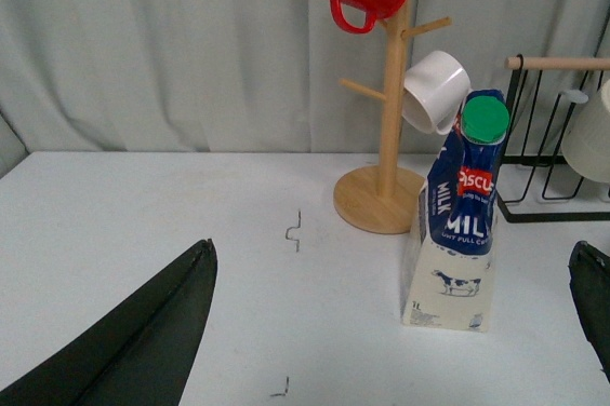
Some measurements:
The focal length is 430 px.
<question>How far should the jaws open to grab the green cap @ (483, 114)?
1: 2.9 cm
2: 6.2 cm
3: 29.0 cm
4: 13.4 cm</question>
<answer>1</answer>
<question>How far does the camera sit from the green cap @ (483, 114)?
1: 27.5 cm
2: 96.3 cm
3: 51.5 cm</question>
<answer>1</answer>
